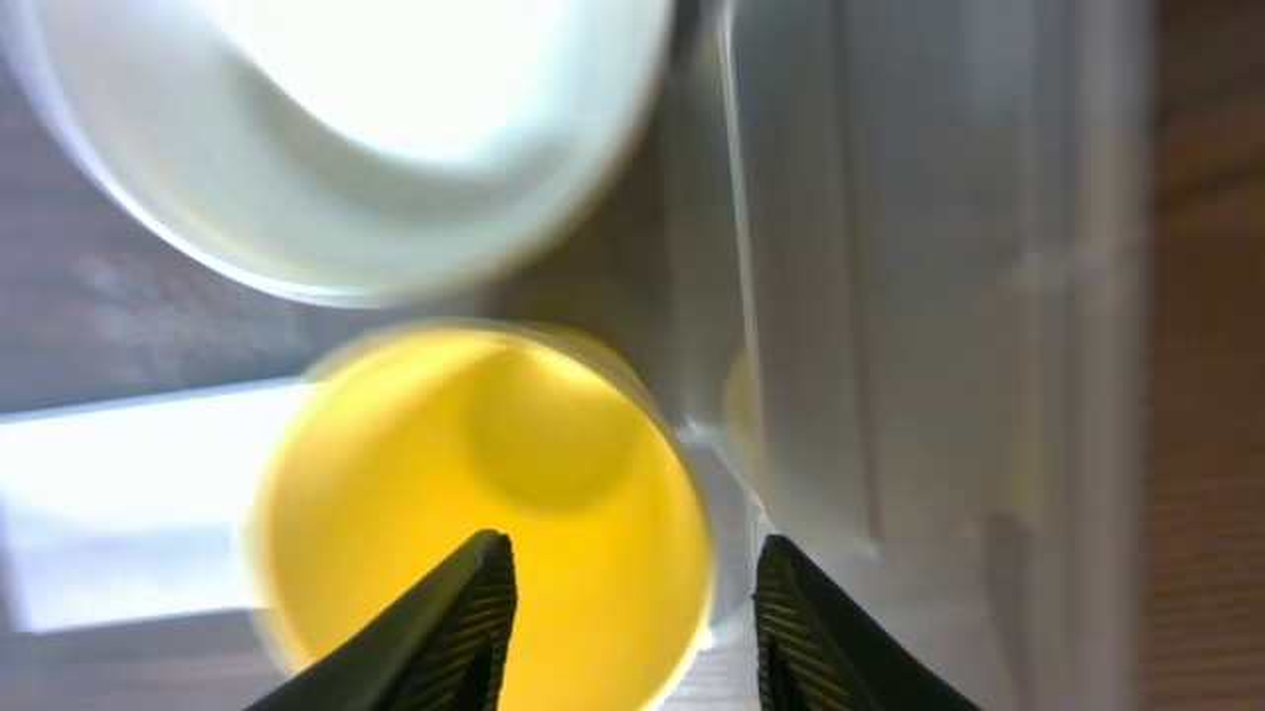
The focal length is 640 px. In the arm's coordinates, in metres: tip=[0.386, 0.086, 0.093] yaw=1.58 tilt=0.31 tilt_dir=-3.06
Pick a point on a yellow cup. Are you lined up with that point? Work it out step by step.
Yellow cup: pixel (481, 425)
Where the gripper would land: (635, 437)
Gap right in the image ≈ -0.044 m
Gap up in the image ≈ 0.003 m
Image right, in the arm's axes = (cos(yaw), sin(yaw)) = (cos(1.58), sin(1.58)) = (-0.009, 1.000)
Image up, in the arm's axes = (-sin(yaw), cos(yaw)) = (-1.000, -0.009)
Move = gap right · image right + gap up · image up = -0.044 · (-0.009, 1.000) + 0.003 · (-1.000, -0.009) = (-0.003, -0.044) m
Goal = tip + move = (0.386, 0.086) + (-0.003, -0.044) = (0.383, 0.042) m
Length of the move = √((-0.003)² + (-0.044)²) = 0.044 m
Lined up (within 0.02 m)? 0.044 ≥ 0.02, so no
